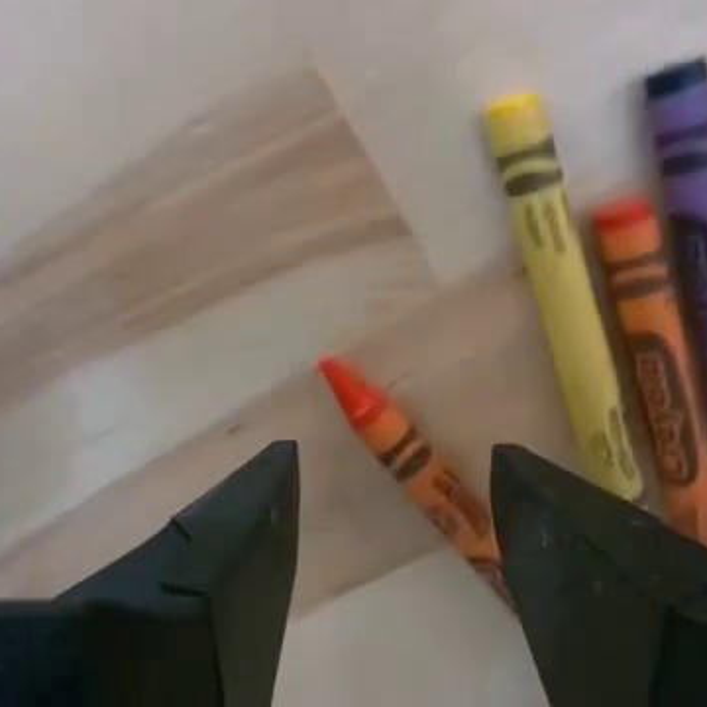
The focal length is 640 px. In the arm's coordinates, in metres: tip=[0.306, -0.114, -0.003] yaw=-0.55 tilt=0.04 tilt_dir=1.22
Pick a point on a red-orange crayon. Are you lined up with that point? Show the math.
Red-orange crayon: pixel (383, 442)
Going straight down, the gripper lands at: (397, 466)
Offset right in the image ≈ -0.003 m
Offset up in the image ≈ 0.004 m
Image right, in the arm's axes = (cos(yaw), sin(yaw)) = (cos(-0.55), sin(-0.55)) = (0.853, -0.523)
Image up, in the arm's axes = (-sin(yaw), cos(yaw)) = (0.523, 0.853)
Move = offset right × image right + offset up × image up = -0.003 × (0.853, -0.523) + 0.004 × (0.523, 0.853) = (0.000, 0.005) m
New position = tip + move = (0.306, -0.114) + (0.000, 0.005) = (0.306, -0.109) m
Distance to move = √(0.000² + 0.005²) = 0.005 m
Lined up (within 0.02 m)? 0.005 < 0.02, so yes
